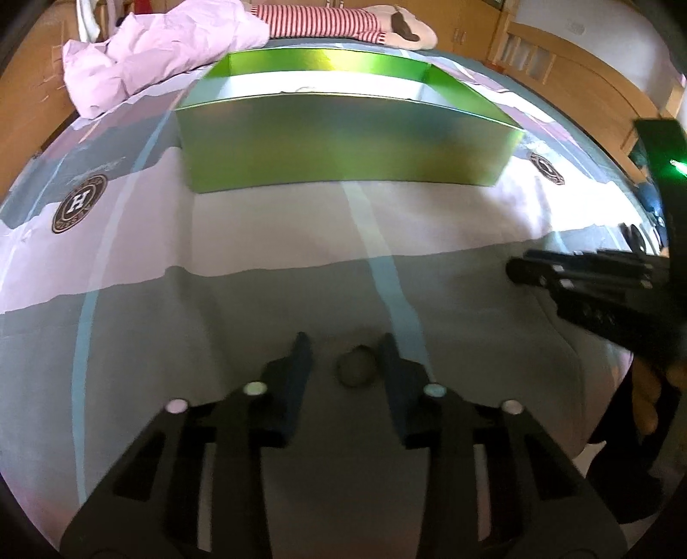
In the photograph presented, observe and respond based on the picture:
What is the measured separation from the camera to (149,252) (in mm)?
142

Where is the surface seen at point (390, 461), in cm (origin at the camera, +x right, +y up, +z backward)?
(2.2, -8.7, -9.8)

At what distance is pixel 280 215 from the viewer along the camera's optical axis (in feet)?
0.562

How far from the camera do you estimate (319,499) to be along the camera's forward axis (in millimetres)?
85

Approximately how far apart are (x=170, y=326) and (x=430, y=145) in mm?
215

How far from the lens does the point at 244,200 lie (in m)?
0.175

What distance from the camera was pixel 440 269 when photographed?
163mm

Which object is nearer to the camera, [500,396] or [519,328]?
[500,396]

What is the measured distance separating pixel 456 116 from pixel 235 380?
220mm

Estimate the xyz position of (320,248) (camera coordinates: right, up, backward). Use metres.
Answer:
(-0.014, 0.015, -0.160)

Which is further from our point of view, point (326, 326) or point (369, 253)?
point (369, 253)

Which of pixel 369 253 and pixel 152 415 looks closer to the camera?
pixel 152 415

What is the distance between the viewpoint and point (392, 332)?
0.136 metres

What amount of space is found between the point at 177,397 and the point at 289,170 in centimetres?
16.2

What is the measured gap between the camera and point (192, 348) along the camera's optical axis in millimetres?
115

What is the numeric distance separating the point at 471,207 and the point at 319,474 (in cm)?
22.2

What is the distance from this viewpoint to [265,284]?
0.465 feet

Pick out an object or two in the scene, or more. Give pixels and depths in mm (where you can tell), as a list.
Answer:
- pink crumpled cloth (158, 51)
- dark ring (356, 372)
- striped plush toy (338, 19)
- green box (343, 142): 168 mm
